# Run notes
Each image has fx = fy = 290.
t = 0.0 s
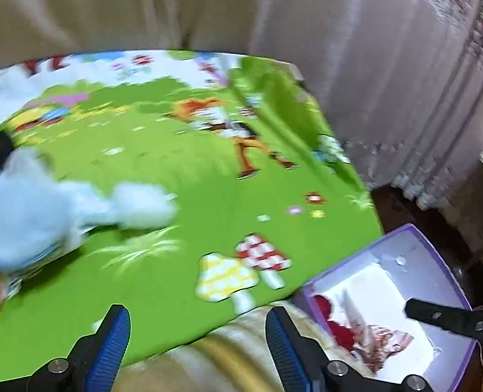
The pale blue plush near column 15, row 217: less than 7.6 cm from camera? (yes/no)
no
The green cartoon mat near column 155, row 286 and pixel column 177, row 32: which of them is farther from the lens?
Pixel column 177, row 32.
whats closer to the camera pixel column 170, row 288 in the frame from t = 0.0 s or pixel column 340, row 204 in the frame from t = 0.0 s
That's pixel column 170, row 288 in the frame from t = 0.0 s.
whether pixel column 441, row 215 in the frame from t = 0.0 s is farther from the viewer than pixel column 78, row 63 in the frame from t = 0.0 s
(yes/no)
yes
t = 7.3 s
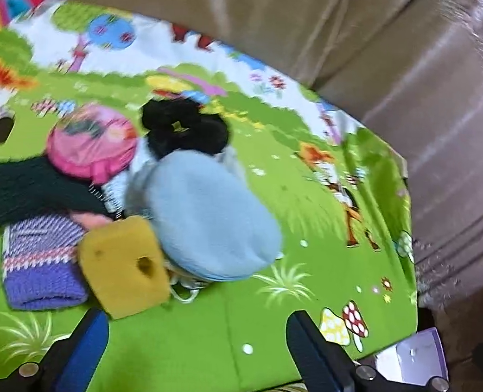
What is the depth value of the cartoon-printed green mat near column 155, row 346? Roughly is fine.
It's 20 cm away.
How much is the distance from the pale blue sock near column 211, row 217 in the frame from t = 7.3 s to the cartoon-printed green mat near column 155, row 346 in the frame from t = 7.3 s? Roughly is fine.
About 11 cm apart.
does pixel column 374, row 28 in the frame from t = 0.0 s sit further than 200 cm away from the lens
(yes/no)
no
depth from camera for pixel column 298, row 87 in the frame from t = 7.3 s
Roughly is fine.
Close to 70 cm.
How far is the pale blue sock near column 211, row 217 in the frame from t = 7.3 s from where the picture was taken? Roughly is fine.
That's 20 cm.
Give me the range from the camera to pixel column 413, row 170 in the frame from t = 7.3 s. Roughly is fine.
Approximately 82 cm.
